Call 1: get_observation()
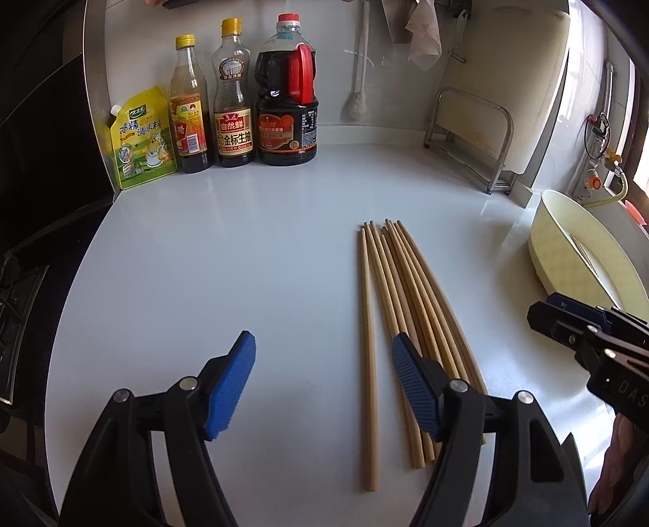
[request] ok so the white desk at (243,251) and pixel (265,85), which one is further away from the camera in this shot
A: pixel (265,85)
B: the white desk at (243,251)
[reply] A
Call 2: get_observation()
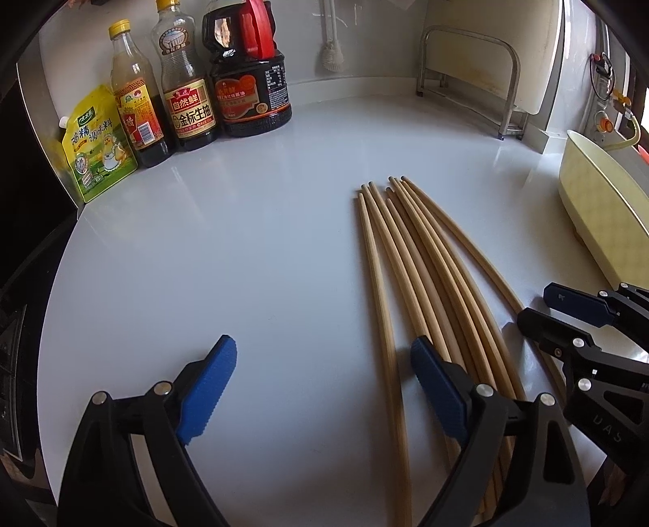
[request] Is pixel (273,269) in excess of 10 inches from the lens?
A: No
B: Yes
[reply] A
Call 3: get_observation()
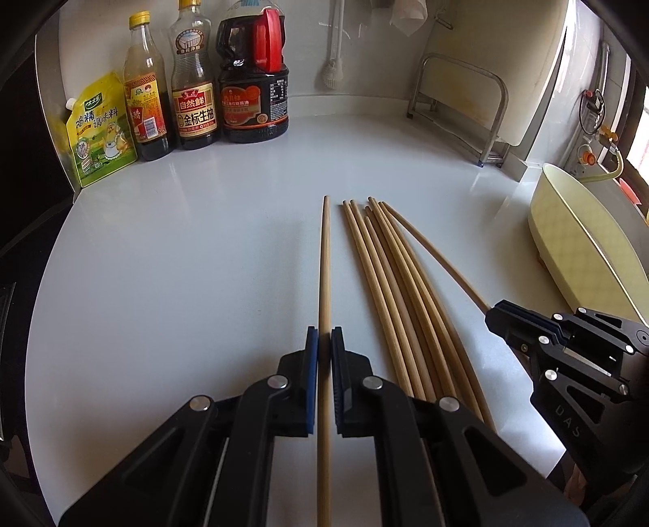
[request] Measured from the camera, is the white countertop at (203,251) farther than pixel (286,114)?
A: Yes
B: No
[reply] B
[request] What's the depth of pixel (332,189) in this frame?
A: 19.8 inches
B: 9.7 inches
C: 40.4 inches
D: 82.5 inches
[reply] B
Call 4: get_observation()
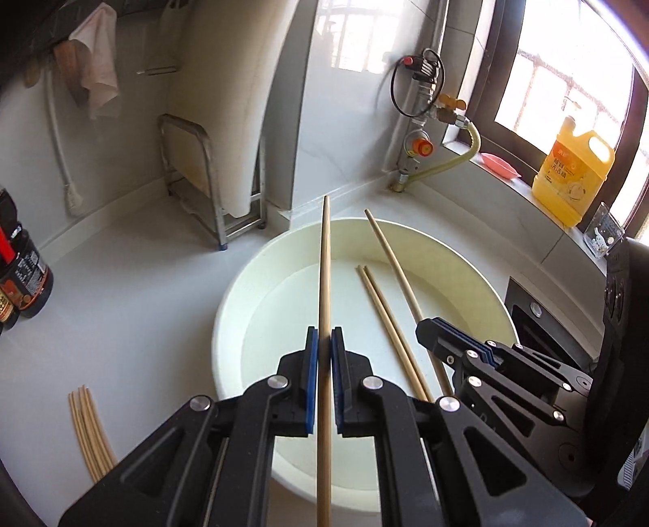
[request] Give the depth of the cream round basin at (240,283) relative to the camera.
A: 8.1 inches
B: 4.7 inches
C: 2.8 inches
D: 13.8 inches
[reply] A
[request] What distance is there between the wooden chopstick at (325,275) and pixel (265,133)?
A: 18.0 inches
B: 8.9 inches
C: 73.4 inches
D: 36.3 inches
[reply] B
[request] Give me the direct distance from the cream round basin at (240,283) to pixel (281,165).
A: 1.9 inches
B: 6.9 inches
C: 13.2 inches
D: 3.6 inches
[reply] B
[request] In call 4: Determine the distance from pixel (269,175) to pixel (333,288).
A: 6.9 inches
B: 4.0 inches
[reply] A
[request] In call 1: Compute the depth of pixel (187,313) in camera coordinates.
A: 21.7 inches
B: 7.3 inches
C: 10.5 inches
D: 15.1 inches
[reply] B
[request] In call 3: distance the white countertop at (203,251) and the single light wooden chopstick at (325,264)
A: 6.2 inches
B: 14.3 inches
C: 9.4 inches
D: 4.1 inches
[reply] D
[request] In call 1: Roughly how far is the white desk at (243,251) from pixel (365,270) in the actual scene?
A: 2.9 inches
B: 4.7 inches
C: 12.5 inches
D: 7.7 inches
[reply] B
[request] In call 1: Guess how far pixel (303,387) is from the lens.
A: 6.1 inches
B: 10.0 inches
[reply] A
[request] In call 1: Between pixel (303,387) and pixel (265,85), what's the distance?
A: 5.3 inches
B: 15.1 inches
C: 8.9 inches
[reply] B
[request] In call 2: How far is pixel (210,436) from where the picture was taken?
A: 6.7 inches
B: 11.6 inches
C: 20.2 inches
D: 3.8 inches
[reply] D
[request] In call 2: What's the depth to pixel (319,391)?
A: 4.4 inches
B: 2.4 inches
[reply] A
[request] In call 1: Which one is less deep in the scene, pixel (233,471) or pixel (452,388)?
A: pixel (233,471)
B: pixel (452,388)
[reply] B
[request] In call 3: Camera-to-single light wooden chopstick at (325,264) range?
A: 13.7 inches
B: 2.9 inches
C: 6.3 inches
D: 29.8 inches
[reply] C
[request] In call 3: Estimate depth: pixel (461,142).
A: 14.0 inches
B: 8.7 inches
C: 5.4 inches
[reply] A
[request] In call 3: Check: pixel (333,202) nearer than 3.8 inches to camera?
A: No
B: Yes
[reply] A
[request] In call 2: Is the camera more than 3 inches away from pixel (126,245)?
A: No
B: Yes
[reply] B
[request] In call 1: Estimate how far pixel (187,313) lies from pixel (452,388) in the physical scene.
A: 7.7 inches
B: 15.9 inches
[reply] A
